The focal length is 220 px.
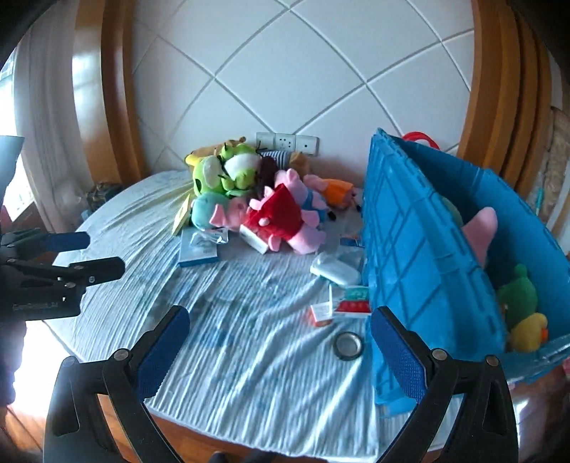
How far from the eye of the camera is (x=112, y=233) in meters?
0.599

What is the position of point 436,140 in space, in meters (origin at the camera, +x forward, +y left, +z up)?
(0.674, -0.650, 0.430)

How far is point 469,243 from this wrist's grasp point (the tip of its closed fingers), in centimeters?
16.0

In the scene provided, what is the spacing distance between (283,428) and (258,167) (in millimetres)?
595

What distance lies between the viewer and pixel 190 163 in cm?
71.8

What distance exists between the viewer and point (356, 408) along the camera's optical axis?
279 mm

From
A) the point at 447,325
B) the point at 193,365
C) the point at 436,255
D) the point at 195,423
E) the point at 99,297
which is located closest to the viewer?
the point at 447,325

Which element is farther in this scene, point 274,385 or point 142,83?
point 142,83

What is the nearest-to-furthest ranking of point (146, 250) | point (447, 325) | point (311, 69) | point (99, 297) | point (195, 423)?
point (447, 325) < point (195, 423) < point (99, 297) < point (146, 250) < point (311, 69)

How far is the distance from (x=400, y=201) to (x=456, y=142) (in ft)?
2.622

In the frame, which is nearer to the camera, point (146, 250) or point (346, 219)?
point (146, 250)

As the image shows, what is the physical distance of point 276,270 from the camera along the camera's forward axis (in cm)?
51.7

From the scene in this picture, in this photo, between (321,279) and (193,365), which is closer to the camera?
(193,365)

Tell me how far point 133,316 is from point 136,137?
2.968 ft

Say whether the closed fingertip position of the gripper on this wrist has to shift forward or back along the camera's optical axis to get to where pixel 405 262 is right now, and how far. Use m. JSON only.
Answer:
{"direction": "forward", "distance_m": 0.090}

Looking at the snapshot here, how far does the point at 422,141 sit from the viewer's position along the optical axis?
24.96 inches

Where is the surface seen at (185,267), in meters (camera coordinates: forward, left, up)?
(0.511, 0.238, -0.060)

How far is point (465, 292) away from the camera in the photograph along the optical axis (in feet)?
0.378

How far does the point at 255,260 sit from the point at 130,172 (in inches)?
36.25

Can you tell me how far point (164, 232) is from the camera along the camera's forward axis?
24.00 inches

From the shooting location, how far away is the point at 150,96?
0.740 meters

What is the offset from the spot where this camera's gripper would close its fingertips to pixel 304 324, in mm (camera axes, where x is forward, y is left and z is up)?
(283, -45, -123)

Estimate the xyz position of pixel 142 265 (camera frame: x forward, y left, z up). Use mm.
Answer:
(507, 373, -58)

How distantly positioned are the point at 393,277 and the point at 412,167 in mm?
157

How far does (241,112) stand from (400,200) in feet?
2.554

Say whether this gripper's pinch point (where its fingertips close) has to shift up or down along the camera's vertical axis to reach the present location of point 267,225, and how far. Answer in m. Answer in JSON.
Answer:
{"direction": "up", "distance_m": 0.075}

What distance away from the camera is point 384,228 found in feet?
1.042
